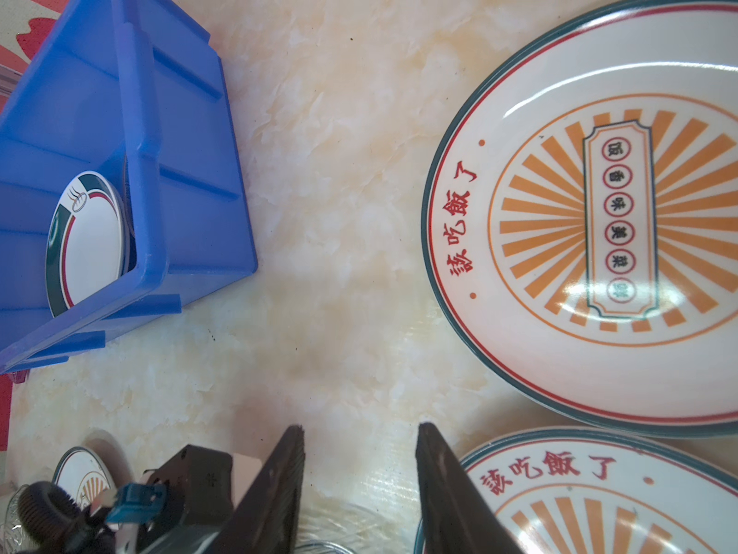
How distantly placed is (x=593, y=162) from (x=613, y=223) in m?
0.030

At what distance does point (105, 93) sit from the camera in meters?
0.305

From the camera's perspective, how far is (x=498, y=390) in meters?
0.179

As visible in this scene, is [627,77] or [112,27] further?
[112,27]

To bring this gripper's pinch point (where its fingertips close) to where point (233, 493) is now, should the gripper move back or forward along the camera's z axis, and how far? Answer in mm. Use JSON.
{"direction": "forward", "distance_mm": 51}

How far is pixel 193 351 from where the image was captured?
0.986 feet

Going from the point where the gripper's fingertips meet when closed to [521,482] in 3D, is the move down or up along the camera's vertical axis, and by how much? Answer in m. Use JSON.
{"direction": "down", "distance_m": 0.053}

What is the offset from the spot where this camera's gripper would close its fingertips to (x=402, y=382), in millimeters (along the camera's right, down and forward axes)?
(26, 17, 108)

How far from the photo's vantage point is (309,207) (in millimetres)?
243

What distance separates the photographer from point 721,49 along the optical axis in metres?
0.132

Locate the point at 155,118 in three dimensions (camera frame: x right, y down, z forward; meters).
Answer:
(-0.137, -0.095, 0.190)

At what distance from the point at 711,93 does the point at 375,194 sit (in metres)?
0.167

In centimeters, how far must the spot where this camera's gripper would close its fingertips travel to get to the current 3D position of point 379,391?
11.8

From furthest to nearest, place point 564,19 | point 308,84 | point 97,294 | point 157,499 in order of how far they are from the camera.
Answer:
point 308,84 → point 97,294 → point 564,19 → point 157,499

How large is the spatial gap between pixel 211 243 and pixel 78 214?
0.959ft

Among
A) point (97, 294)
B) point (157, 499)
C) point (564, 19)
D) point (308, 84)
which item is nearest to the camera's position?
point (157, 499)

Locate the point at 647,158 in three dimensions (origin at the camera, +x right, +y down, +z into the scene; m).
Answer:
(0.130, -0.052, 0.147)

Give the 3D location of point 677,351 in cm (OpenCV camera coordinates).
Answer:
(13.5, 3.0, 14.1)

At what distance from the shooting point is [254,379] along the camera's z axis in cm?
26.3

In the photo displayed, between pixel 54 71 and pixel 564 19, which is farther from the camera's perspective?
pixel 54 71

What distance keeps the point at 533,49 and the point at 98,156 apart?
482 mm

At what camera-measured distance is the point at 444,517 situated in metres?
0.071

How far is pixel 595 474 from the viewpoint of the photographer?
6.02 inches

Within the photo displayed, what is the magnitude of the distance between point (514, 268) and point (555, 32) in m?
0.113

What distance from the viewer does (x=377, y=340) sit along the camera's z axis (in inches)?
8.37

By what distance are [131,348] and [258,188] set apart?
0.246 m

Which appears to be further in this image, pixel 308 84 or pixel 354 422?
pixel 308 84
